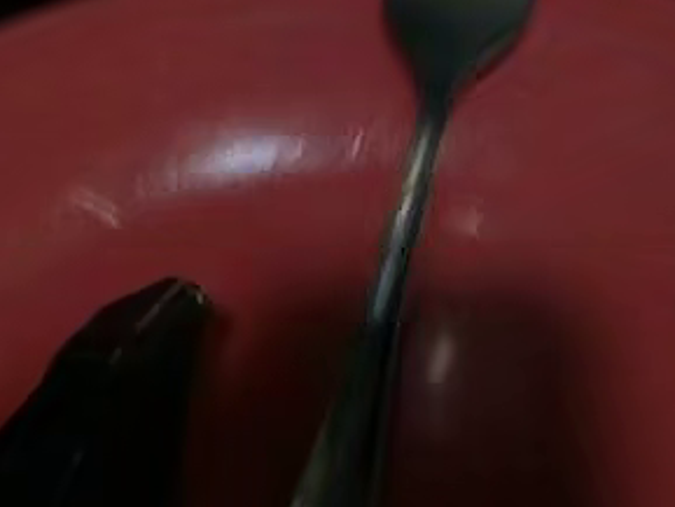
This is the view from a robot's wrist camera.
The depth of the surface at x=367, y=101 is 14 cm.
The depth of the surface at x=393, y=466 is 11 cm.
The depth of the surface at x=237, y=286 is 13 cm.
